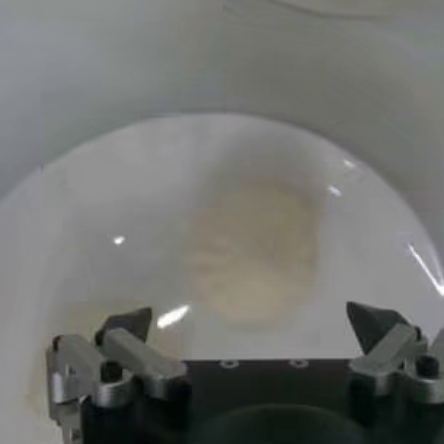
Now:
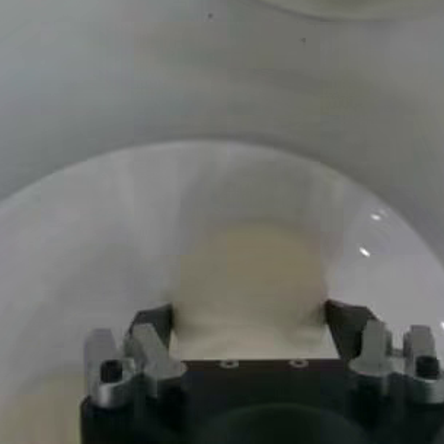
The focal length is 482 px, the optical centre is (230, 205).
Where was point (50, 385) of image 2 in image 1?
[85, 319]
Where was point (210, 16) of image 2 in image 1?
[225, 10]
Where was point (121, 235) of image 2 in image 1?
[148, 193]
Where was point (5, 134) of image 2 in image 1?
[51, 106]
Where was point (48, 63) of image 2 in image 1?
[88, 47]
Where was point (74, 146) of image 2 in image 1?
[109, 118]
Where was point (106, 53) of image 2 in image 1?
[137, 39]
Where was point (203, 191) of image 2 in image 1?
[217, 157]
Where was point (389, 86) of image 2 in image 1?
[379, 74]
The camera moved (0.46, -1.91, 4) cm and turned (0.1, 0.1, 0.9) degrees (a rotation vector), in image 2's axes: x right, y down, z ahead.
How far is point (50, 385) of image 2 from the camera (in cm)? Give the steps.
Same point in image 1: (85, 319)
Lens distortion: small
Without the rotation = (85, 319) rotated by (-0.1, -0.1, -0.9) degrees = (86, 322)
Disparity in y = 322 − 385 = -63 px
Pixels from centre = 322 − 205 = 117 px
Depth = (focal length × move down − pixels from centre × move ahead) / disparity = (482 × (-1.91) − 117 × 4) / (-63) = (-920.62 − 468) / (-63) = -1388.62 / (-63) = 22.0 cm
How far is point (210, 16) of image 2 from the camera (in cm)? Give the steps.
Same point in image 1: (225, 10)
Lens distortion: small
Without the rotation = (225, 10) rotated by (-0.1, -0.1, -0.9) degrees = (221, 11)
Disparity in x = 221 − 210 = 11 px
Pixels from centre = 221 − 230 = -9 px
Depth = (focal length × move right − pixels from centre × move ahead) / disparity = (482 × 0.46 − (-9) × 4) / 11 = (221.72 − (-36)) / 11 = 257.72 / 11 = 23.4 cm
